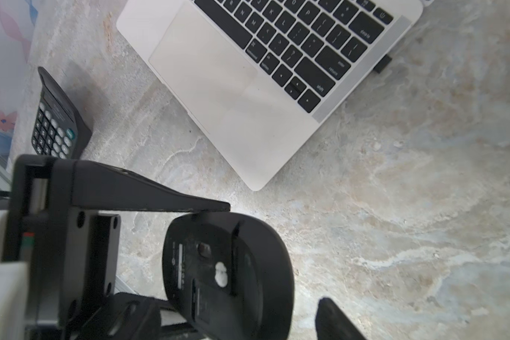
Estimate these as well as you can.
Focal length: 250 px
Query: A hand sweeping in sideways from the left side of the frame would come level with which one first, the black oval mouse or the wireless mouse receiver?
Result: The black oval mouse
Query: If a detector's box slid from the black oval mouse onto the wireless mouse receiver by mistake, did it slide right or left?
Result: Right
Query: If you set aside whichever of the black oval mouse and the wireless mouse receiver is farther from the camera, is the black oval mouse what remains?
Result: Yes
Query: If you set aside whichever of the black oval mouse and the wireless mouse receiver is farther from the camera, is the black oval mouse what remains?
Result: Yes
